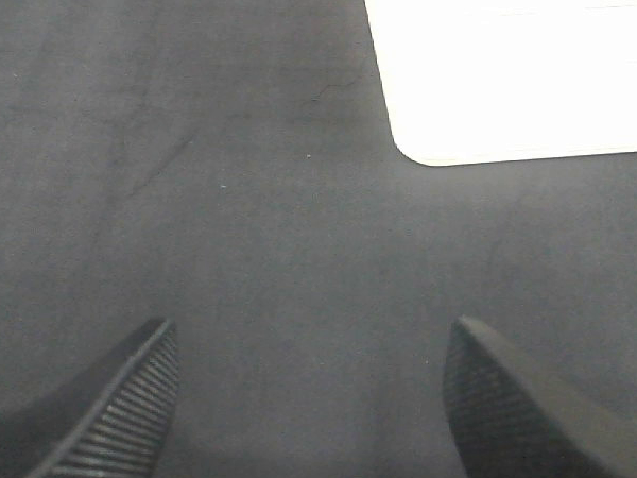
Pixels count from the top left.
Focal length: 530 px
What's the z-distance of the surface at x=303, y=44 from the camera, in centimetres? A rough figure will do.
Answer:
48 centimetres
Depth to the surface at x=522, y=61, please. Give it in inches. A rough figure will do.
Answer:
18 inches
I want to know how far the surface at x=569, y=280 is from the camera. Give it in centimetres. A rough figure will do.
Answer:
35 centimetres
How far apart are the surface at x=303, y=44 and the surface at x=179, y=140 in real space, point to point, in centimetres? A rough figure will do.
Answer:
15 centimetres
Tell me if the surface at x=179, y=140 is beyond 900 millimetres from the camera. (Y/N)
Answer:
N
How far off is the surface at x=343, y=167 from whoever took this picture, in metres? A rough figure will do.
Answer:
0.40 metres
